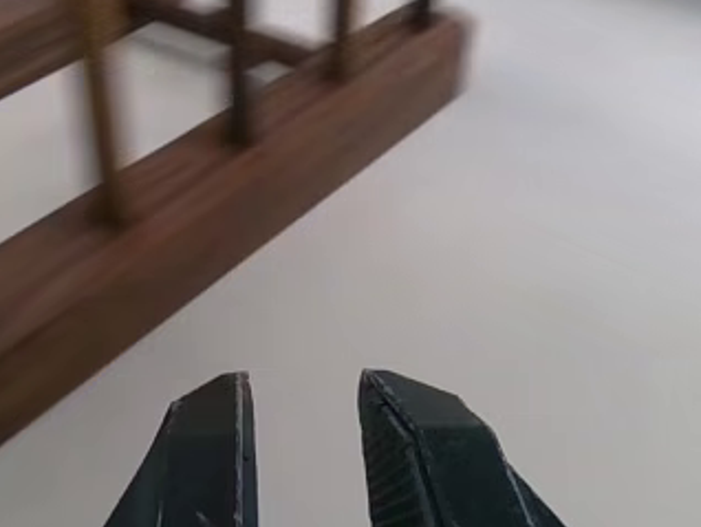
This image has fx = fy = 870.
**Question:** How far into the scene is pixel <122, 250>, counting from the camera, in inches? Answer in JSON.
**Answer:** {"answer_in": 6.2}

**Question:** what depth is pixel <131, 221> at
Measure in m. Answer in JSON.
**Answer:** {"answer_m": 0.164}

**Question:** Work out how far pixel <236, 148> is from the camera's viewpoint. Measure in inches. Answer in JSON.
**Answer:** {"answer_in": 7.3}

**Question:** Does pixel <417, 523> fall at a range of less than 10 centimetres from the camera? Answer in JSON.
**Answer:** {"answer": true}

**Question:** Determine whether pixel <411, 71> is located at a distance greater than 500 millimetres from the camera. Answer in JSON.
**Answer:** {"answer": false}

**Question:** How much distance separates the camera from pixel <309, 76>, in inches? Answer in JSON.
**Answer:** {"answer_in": 8.4}

